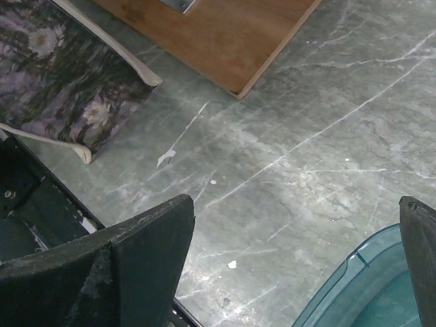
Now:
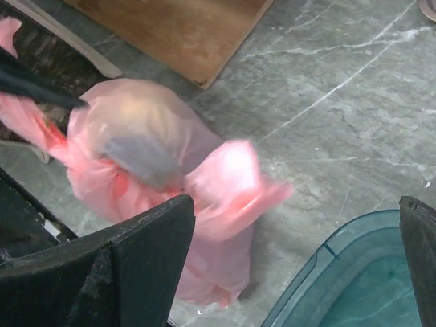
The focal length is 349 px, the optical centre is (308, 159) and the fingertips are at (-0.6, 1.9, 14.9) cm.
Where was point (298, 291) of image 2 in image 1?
[326, 299]
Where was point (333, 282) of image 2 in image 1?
[360, 292]
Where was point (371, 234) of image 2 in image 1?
[399, 245]
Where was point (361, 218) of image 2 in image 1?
[389, 228]
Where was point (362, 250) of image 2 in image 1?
[390, 261]
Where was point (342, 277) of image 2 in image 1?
[369, 288]
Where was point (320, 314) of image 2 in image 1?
[346, 324]
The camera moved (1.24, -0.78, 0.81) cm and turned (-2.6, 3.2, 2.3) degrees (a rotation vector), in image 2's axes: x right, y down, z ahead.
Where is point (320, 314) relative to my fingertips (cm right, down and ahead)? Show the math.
In image 1: (346, 324)
Lens distortion: small
Corrected for the turn = (346, 324) rotated by (2.6, -3.2, -2.3) degrees = (332, 303)
Parallax in x = 332 − 320 = 12 px
Pixels from centre = 332 − 308 = 24 px
Depth = (focal length × move right − pixels from centre × move ahead) ÷ parallax = (349 × 1.24 − 24 × 0.81) ÷ 12 = (432.76 − 19.44) ÷ 12 = 413.32 ÷ 12 = 34.4 cm
Right of the camera = (x − centre x) × depth ÷ focal length = (320 − 308) × 34.4 ÷ 349 = 1.2 cm
Down from the camera = (y − centre y) × depth ÷ focal length = (314 − 159) × 34.4 ÷ 349 = 15.3 cm
Offset = (right, down, depth) − fingertips = (1.2, 15.3, 34.4) − (-0.6, 1.9, 14.9) = (1.8, 13.4, 19.5) cm
Between the fingers? no
